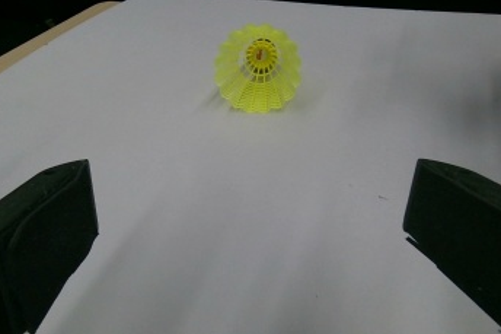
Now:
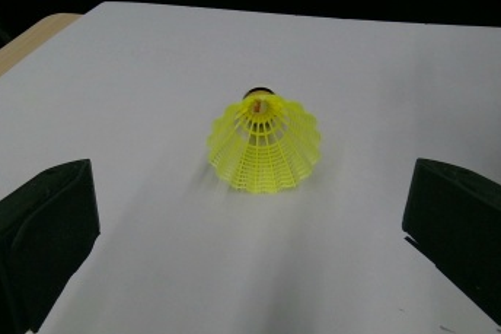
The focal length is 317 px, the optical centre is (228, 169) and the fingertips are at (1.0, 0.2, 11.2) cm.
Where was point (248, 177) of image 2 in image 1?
[245, 101]
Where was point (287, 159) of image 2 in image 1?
[278, 90]
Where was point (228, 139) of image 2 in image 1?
[232, 71]
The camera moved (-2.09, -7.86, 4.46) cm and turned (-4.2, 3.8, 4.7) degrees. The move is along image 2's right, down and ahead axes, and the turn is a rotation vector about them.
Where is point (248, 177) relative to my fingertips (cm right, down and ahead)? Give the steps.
In image 1: (245, 101)
Lens distortion: small
Without the rotation = (245, 101) rotated by (4.2, -3.8, -4.7) degrees = (217, 76)
Disparity in y = 76 - 177 = -101 px
Pixels from centre = 76 - 169 = -93 px
Depth = (focal length * move down - pixels from centre * move ahead) / disparity = (317 * (-7.86) - (-93) * 4.46) / (-101) = (-2491.62 - (-414.78)) / (-101) = -2076.84 / (-101) = 20.6 cm
Right of the camera = (x - centre x) * depth / focal length = (248 - 228) * 20.6 / 317 = 1.3 cm
Down from the camera = (y - centre y) * depth / focal length = (177 - 169) * 20.6 / 317 = 0.5 cm
Offset = (right, down, depth) - fingertips = (1.3, 0.5, 20.6) - (1.0, 0.2, 11.2) = (0.3, 0.3, 9.4) cm
Is that point where the fingertips would close? no
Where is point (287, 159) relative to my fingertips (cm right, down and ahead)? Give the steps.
In image 1: (278, 90)
Lens distortion: small
Without the rotation = (278, 90) rotated by (4.2, -3.8, -4.7) degrees = (250, 62)
Disparity in y = 62 - 159 = -97 px
Pixels from centre = 62 - 169 = -107 px
Depth = (focal length * move down - pixels from centre * move ahead) / disparity = (317 * (-7.86) - (-107) * 4.46) / (-97) = (-2491.62 - (-477.22)) / (-97) = -2014.4 / (-97) = 20.8 cm
Right of the camera = (x - centre x) * depth / focal length = (287 - 228) * 20.8 / 317 = 3.9 cm
Down from the camera = (y - centre y) * depth / focal length = (159 - 169) * 20.8 / 317 = -0.7 cm
Offset = (right, down, depth) - fingertips = (3.9, -0.7, 20.8) - (1.0, 0.2, 11.2) = (2.9, -0.9, 9.6) cm
Is that point where the fingertips would close? no
